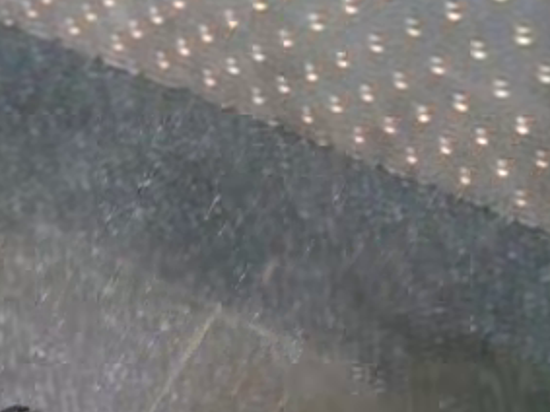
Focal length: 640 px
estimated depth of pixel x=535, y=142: 24.3 cm.
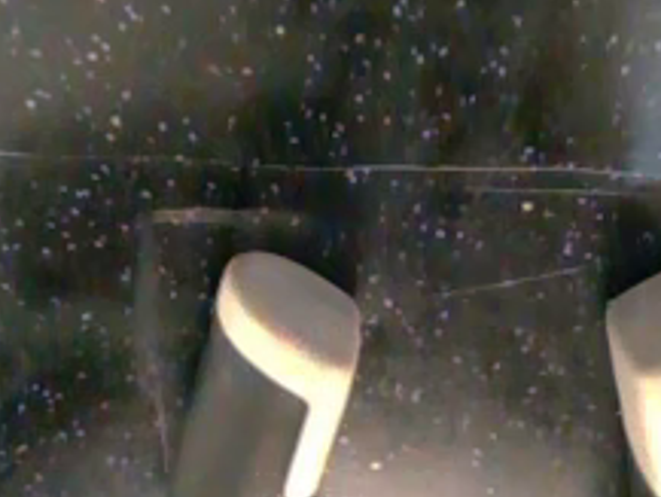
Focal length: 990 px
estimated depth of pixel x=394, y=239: 8.7 cm.
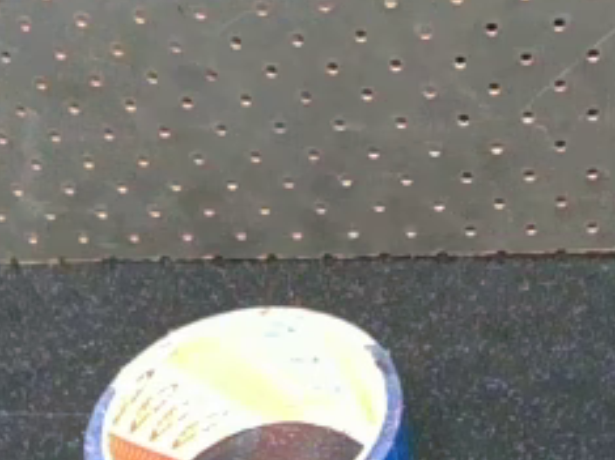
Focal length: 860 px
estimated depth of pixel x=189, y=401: 29.3 cm.
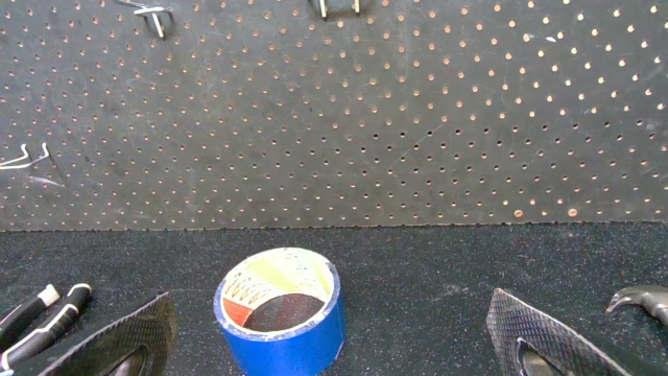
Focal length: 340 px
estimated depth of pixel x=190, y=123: 35.1 cm.
